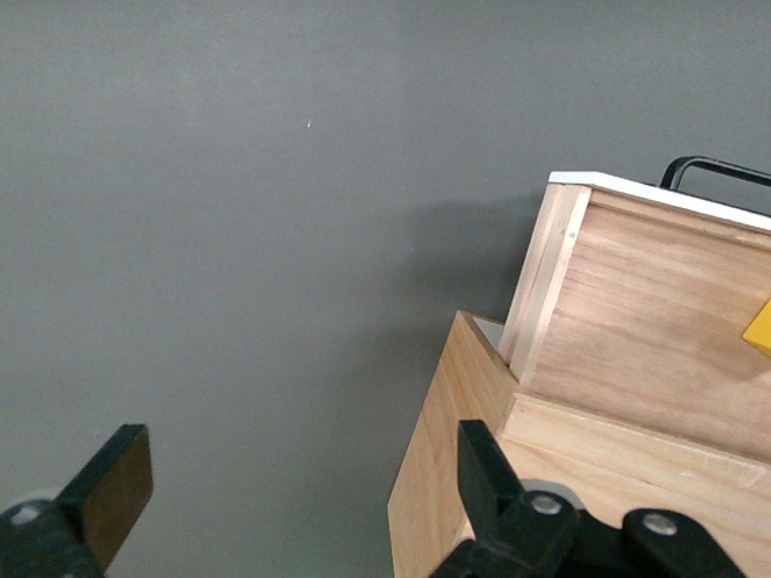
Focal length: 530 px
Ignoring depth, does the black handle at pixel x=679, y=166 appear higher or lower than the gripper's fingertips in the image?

higher

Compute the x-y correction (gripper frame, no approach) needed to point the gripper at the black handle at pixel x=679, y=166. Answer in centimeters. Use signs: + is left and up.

[-26.8, 11.0]

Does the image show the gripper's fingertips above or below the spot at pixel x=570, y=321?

below

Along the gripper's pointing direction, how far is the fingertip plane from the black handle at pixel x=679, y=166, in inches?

9.7

